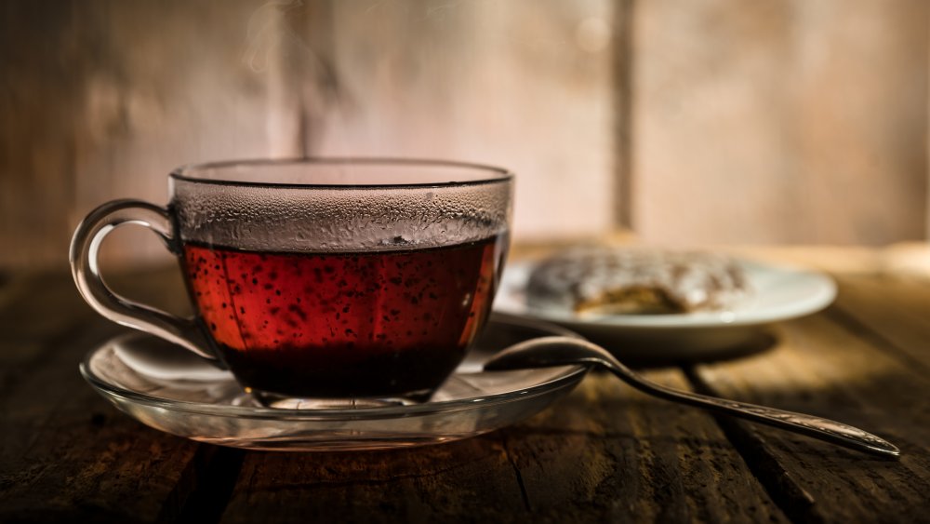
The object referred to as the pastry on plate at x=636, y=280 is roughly 0.092m long.
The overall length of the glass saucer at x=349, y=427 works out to 0.140m.
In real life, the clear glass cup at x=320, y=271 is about 0.130m long.
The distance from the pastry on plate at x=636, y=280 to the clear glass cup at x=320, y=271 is 0.213m.
